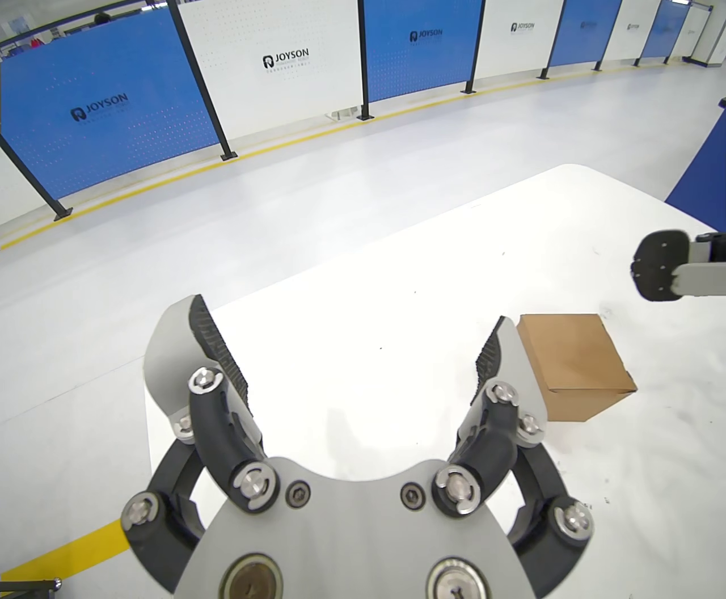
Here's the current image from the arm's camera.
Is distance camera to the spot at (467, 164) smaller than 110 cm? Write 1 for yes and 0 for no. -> 0
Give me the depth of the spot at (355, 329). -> 37.3 cm.
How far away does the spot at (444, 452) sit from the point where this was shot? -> 27.0 cm.
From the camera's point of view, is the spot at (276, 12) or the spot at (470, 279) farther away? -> The spot at (276, 12).
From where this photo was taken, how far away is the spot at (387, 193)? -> 178.6 cm.
